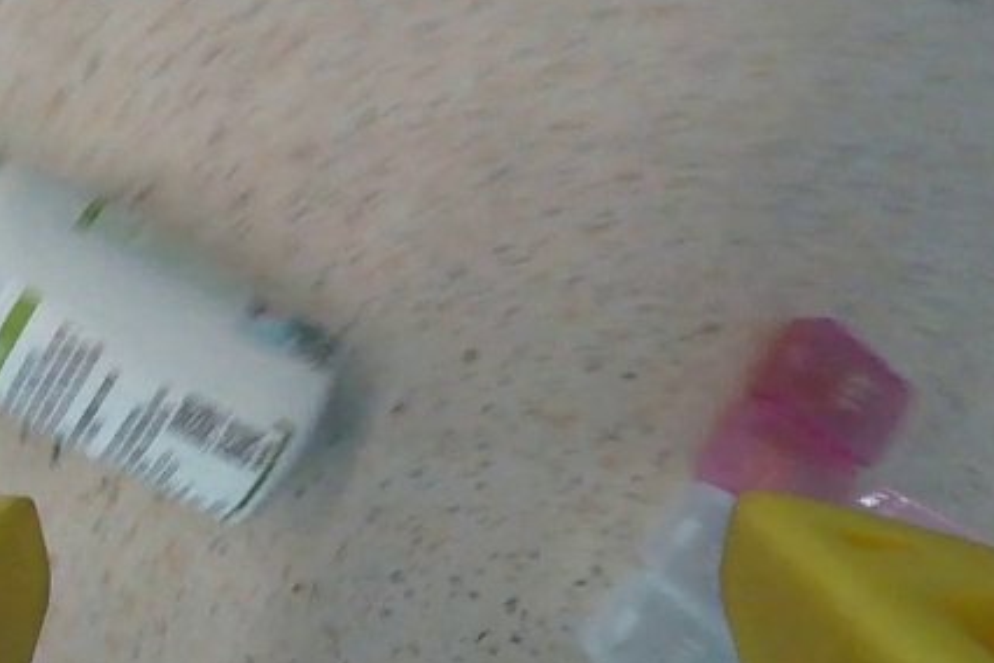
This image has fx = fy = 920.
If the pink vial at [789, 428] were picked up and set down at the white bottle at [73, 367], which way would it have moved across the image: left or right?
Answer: left
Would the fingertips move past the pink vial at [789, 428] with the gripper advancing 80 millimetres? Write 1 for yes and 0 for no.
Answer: 0
